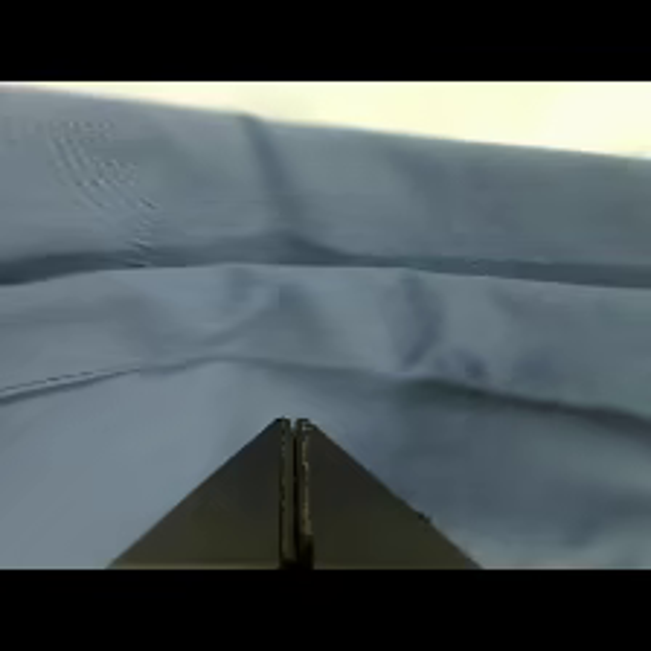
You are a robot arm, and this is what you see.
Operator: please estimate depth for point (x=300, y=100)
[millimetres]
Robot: Approx. 268 mm
